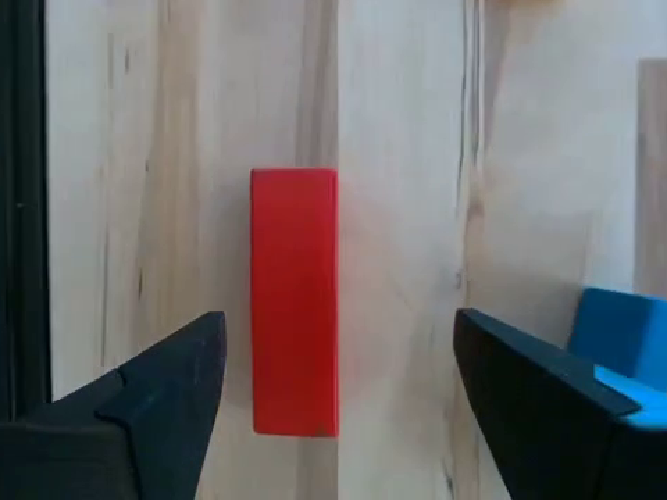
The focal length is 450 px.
Suppose a robot must pull the blue block at pixel (656, 339), not push it, so it lines up with the image centre. Which side of the blue block at pixel (656, 339) should the gripper hold, left or right? Left
If the image were mirrored left to right before planning, on which side, right or left, would the blue block at pixel (656, 339) appear? Left
